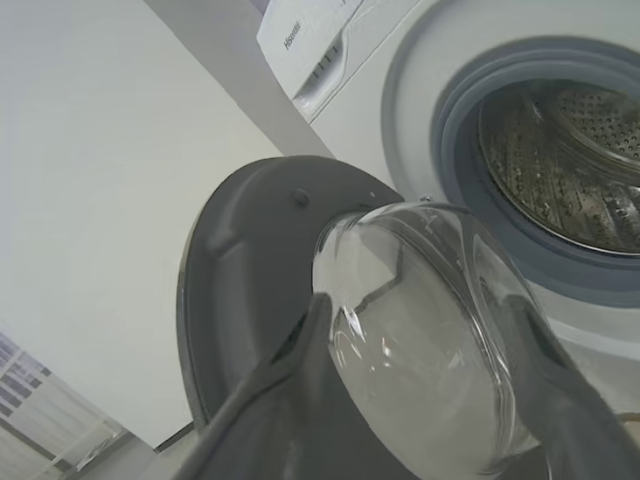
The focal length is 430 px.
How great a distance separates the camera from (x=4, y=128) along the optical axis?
4.338ft

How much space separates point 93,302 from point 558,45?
59.62 inches

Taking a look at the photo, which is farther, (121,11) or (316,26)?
(121,11)

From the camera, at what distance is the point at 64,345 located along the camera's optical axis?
156.0 centimetres

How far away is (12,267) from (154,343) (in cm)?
45.6

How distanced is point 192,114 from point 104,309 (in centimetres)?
69.5

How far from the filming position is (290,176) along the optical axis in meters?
0.411

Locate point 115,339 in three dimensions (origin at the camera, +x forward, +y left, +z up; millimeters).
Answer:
(1544, 665, -333)

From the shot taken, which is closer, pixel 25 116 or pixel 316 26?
pixel 316 26

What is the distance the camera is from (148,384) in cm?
160.8

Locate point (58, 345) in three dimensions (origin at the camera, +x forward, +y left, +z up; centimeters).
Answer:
(156.1, 84.9, -35.2)

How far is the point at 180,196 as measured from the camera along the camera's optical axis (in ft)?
4.460

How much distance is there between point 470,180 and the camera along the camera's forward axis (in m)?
0.550

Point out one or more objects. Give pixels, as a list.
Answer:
- bowl (413, 359)

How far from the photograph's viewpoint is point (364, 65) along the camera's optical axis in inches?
19.76

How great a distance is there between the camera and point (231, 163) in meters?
1.309

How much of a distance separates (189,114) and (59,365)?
98.0 cm

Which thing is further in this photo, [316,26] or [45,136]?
[45,136]
